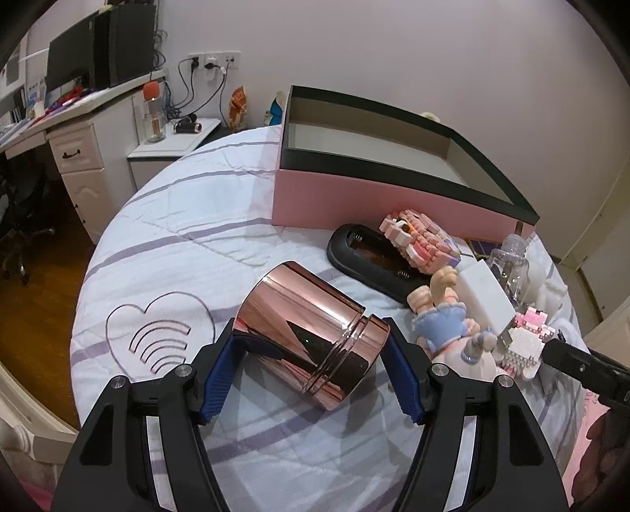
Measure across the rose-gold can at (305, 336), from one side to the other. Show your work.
Real span: about 4.4 cm
Edge pixels: (278, 377), (337, 289)
Span in pixels = sqrt((337 - 278)^2 + (377 - 289)^2) = 106 px
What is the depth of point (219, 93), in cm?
87.2
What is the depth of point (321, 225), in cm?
17.4
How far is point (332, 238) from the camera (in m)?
0.163
